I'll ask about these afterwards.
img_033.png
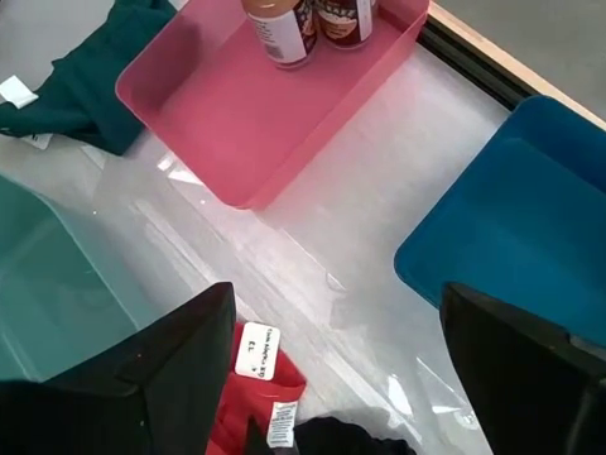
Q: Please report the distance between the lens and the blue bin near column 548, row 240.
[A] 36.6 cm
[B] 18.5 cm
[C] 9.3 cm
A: [A]
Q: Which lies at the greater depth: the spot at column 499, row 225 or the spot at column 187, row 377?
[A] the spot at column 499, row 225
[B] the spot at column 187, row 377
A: [A]
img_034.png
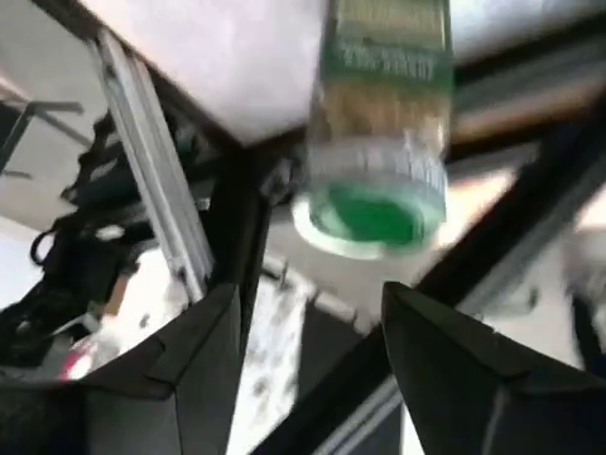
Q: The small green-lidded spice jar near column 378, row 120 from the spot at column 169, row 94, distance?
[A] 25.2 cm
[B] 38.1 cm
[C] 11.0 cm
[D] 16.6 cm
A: [D]
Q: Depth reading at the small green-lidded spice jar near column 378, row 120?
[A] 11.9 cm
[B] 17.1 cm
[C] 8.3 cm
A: [A]
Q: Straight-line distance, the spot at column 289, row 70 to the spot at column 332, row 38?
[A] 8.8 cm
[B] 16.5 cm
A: [A]
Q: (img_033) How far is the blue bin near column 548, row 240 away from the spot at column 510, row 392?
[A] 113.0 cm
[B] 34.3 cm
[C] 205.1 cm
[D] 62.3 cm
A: [B]
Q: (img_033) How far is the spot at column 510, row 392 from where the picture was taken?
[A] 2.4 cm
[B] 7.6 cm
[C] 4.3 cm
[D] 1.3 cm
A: [B]
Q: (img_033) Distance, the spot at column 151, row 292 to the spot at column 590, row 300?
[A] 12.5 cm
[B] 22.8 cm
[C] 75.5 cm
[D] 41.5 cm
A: [D]
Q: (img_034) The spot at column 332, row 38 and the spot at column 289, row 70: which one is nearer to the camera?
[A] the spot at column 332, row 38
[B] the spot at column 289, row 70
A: [A]
